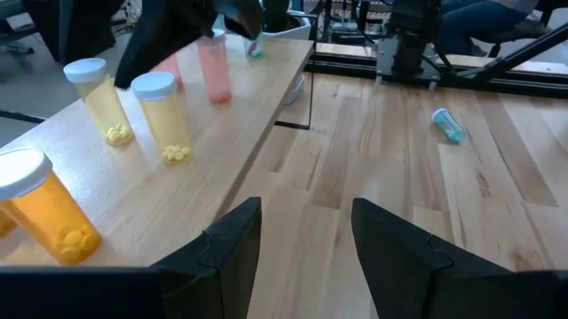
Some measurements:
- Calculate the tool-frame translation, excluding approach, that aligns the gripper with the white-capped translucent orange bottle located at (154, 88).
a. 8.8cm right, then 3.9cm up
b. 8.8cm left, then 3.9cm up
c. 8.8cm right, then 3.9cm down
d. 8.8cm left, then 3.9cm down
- b.
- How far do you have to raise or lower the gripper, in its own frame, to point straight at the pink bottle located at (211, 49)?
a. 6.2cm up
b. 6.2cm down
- a.
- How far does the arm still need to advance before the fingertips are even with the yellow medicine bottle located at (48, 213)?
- 1.7cm.
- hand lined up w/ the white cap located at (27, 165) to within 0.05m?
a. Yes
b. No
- b.
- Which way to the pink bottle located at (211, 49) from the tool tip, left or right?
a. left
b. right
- a.
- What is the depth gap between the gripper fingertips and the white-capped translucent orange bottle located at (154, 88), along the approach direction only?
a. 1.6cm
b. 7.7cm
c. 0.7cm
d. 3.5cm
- b.
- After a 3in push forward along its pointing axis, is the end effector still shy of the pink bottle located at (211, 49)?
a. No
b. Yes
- b.
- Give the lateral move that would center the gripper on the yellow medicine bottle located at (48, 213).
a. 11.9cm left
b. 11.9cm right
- a.
